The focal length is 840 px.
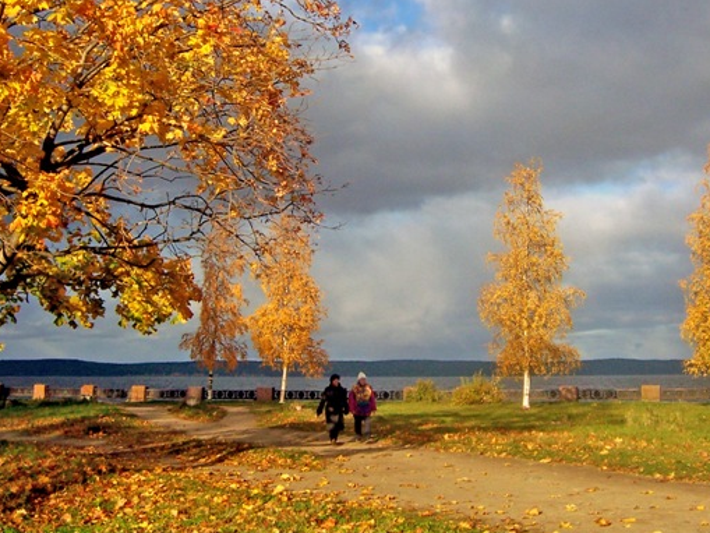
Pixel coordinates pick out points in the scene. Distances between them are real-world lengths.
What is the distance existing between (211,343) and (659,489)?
33.0 metres

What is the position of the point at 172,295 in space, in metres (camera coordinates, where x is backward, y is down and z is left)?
(-14.41, 0.47, 3.09)

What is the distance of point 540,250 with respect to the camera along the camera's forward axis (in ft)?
133

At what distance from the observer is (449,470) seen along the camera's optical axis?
17180mm

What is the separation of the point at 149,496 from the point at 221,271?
30600mm

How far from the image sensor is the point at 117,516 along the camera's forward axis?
12.1m

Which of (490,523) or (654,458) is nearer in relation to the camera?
(490,523)

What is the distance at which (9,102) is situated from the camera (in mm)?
11127

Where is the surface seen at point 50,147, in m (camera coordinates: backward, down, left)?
(-12.76, -1.81, 4.60)

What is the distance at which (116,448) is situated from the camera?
21.4 m

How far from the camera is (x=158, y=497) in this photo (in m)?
13.3

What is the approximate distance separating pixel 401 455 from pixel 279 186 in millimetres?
9081

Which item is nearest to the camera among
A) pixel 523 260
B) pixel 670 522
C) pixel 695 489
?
pixel 670 522

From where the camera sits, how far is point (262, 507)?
40.4ft

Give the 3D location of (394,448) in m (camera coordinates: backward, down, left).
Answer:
(-21.46, 4.56, -0.99)

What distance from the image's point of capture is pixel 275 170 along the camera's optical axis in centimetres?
1304

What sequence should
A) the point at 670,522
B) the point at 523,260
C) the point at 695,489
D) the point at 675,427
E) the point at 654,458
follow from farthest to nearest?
the point at 523,260
the point at 675,427
the point at 654,458
the point at 695,489
the point at 670,522

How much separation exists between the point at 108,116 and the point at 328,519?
20.3 feet

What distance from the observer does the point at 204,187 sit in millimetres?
13718

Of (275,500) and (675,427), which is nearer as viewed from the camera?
(275,500)

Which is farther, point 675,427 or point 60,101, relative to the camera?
point 675,427

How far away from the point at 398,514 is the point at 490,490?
3.17m

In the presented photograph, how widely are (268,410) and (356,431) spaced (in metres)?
12.5
